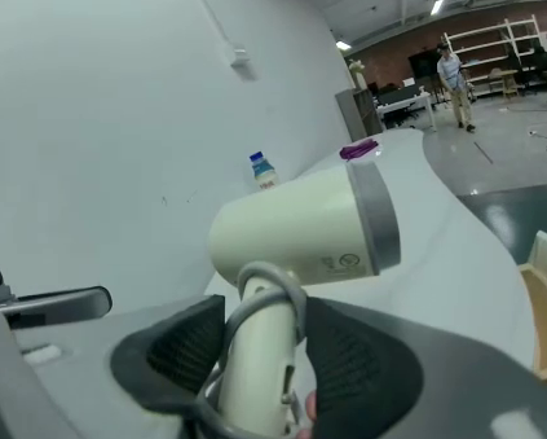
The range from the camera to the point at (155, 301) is 42.9 cm.
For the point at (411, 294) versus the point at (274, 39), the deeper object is the point at (274, 39).
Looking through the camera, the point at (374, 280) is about 28.1 cm away.
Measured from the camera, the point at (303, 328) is 10.0 cm away.
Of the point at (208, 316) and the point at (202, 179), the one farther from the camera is the point at (202, 179).
